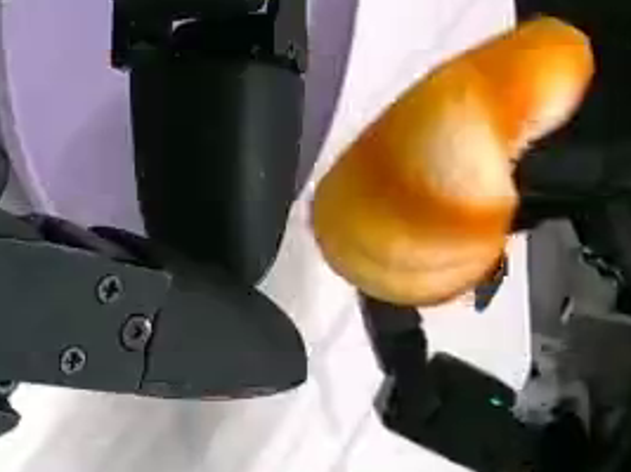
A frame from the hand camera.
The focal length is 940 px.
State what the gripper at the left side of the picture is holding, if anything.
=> Nothing; its jaws are empty.
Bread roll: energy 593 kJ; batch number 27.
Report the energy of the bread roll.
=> 593 kJ
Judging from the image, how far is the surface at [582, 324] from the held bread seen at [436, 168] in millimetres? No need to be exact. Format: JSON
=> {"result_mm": 106}
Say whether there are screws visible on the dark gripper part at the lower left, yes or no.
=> Yes, there are screws.
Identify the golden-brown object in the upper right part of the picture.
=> It is a piece of bread that looks like a croissant or roll.
